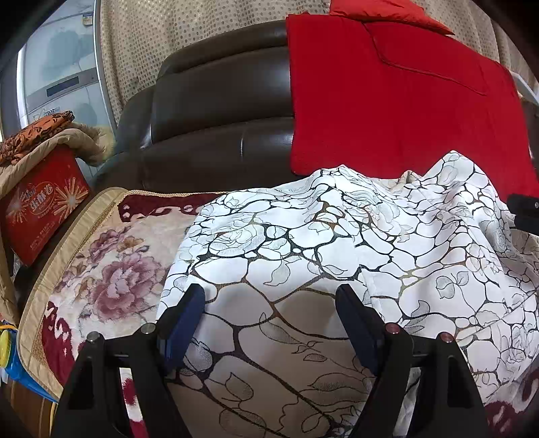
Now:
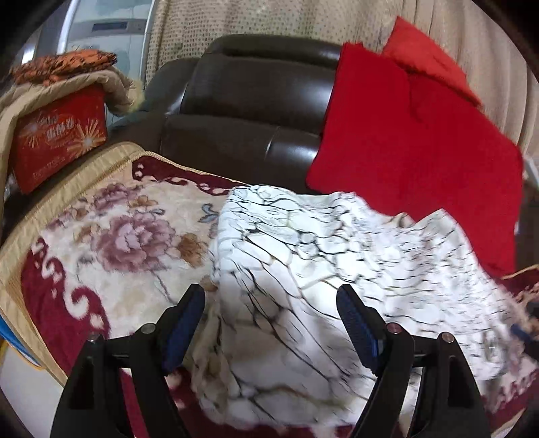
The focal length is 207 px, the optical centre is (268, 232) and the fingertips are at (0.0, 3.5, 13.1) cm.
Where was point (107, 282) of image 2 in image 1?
[103, 332]
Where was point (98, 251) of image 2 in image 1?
[94, 304]
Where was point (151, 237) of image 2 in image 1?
[138, 277]
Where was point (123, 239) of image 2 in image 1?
[113, 286]
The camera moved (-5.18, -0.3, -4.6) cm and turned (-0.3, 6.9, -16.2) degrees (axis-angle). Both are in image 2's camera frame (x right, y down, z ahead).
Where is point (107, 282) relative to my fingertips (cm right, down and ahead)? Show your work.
Same point in image 1: (103, 332)
Lens distortion: too large to triangulate
Estimated depth ≈ 19.2 cm
Right of the camera ≈ -19.7 cm
Down from the camera ≈ 6.1 cm
Offset = (right, down, depth) - fingertips = (-19.7, 6.1, 19.2) - (0.0, 3.5, 13.1) = (-19.7, 2.6, 6.1) cm
Is that point where the fingertips would close? no
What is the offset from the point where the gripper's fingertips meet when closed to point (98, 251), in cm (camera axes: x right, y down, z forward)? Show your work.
Same point in image 1: (94, 304)
Lens distortion: too large to triangulate
Estimated depth ≈ 22.0 cm
Right of the camera ≈ -24.2 cm
Down from the camera ≈ 2.8 cm
Offset = (right, down, depth) - fingertips = (-24.2, 2.8, 22.0) - (0.0, 3.5, 13.1) = (-24.2, -0.7, 8.9) cm
Is that point where the fingertips would close? no
